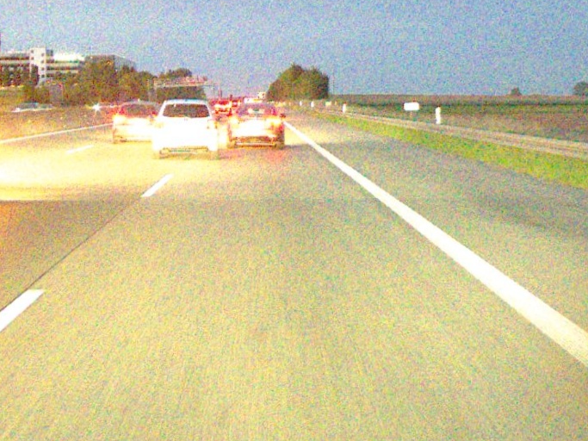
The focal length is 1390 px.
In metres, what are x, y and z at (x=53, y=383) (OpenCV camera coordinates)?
(-1.29, 0.83, 7.58)

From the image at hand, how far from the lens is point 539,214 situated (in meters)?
19.0

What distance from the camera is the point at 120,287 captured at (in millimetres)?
11299

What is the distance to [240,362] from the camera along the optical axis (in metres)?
8.16

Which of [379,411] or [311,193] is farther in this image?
[311,193]

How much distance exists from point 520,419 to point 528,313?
3330 mm

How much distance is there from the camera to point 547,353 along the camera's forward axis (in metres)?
8.57

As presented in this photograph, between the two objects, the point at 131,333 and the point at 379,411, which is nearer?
the point at 379,411

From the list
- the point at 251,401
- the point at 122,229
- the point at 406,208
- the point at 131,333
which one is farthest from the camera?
the point at 406,208

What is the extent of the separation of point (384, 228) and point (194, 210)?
347cm

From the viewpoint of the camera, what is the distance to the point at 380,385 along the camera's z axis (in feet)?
24.7

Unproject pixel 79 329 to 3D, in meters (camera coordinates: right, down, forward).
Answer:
(-1.42, 0.68, 9.29)

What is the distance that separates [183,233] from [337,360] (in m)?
7.79

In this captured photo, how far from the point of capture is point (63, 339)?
892 centimetres

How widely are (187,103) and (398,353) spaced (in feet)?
87.7

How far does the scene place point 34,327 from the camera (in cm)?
931

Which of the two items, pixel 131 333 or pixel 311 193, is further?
pixel 311 193

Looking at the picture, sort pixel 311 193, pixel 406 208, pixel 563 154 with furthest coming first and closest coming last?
pixel 563 154
pixel 311 193
pixel 406 208

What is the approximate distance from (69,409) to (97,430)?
20.5 inches

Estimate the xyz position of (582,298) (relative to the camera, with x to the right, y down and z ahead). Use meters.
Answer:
(2.25, 0.58, 10.92)

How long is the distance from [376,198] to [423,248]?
24.6 feet

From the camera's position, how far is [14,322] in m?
9.55

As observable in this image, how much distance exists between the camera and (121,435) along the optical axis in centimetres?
647
